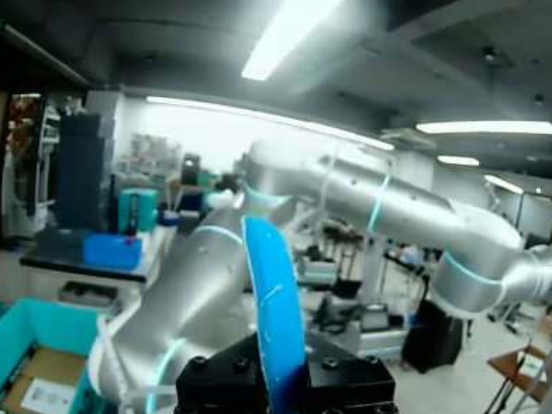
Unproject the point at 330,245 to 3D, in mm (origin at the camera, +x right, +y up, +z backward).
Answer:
(777, -553, -4198)

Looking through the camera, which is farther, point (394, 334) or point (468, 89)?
point (468, 89)

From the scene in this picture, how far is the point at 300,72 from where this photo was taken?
15.927ft

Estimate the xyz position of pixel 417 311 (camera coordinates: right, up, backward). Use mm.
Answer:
(1111, -814, -2046)

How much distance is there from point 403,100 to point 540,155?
2.914 metres

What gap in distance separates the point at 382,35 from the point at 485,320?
3.613m

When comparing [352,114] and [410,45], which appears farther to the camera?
[352,114]

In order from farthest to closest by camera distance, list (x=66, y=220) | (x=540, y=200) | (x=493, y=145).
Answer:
(x=540, y=200) → (x=493, y=145) → (x=66, y=220)

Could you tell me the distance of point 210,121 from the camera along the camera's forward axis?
5.984m

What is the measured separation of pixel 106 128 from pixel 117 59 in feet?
15.059

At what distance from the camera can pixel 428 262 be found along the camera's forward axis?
2161 millimetres

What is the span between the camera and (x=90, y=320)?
2.011 ft

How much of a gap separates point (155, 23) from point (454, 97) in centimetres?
488.0

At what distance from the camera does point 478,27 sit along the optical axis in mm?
2176

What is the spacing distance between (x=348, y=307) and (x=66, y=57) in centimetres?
482.5

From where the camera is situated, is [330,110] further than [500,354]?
Yes

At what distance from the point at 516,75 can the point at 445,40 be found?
1194mm

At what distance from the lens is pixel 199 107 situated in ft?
19.206

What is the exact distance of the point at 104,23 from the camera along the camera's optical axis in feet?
10.747

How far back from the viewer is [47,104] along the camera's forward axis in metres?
2.829

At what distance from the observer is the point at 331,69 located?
387.6 centimetres

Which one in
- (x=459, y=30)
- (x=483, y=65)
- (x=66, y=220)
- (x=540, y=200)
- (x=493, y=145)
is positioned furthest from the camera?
(x=540, y=200)

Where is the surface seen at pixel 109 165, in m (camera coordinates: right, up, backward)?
(-1.048, 0.277, -1.652)
